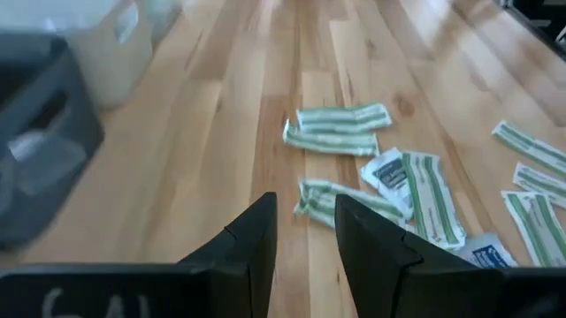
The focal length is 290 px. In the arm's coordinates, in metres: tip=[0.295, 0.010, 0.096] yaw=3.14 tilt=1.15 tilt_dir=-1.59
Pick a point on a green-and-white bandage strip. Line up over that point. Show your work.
Green-and-white bandage strip: pixel (527, 204)
Going straight down, the gripper lands at: (296, 303)
Error right in the picture ≈ 0.192 m
Error up in the picture ≈ 0.077 m
Picture right, in the arm's axes = (cos(yaw), sin(yaw)) = (cos(3.14), sin(3.14)) = (-1.000, 0.002)
Picture up, in the arm's axes = (-sin(yaw), cos(yaw)) = (-0.002, -1.000)
Move = error right * picture right + error up * picture up = 0.192 * (-1.000, 0.002) + 0.077 * (-0.002, -1.000) = (-0.192, -0.077) m
New position = tip + move = (0.295, 0.010) + (-0.192, -0.077) = (0.103, -0.067) m
Length of the move = sqrt((-0.192)^2 + (-0.077)^2) = 0.207 m
Lined up before the move (within 0.02 m)? 0.207 >= 0.02, so no
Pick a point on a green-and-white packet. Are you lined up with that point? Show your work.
Green-and-white packet: pixel (535, 181)
Going straight down, the gripper lands at: (296, 303)
Error right in the picture ≈ 0.213 m
Error up in the picture ≈ 0.101 m
Picture right, in the arm's axes = (cos(yaw), sin(yaw)) = (cos(3.14), sin(3.14)) = (-1.000, 0.002)
Picture up, in the arm's axes = (-sin(yaw), cos(yaw)) = (-0.002, -1.000)
Move = error right * picture right + error up * picture up = 0.213 * (-1.000, 0.002) + 0.101 * (-0.002, -1.000) = (-0.213, -0.101) m
New position = tip + move = (0.295, 0.010) + (-0.213, -0.101) = (0.082, -0.091) m
Length of the move = sqrt((-0.213)^2 + (-0.101)^2) = 0.236 m
Lined up (within 0.02 m)? 0.236 >= 0.02, so no
